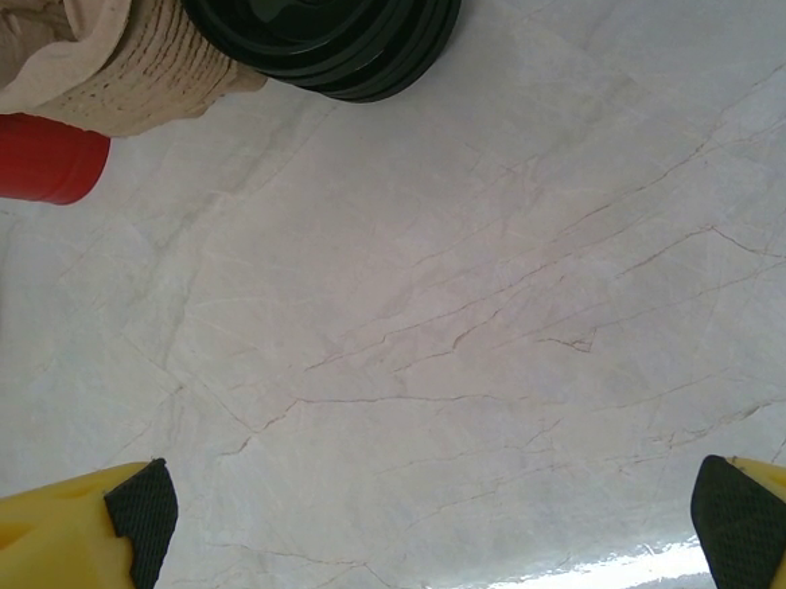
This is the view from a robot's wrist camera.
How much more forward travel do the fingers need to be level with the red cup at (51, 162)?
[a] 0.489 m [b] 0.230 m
[b]
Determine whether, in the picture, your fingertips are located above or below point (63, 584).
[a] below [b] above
[b]
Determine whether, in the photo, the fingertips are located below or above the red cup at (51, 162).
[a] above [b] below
[b]
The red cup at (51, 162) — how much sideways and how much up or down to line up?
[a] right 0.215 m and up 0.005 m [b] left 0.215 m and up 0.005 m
[b]
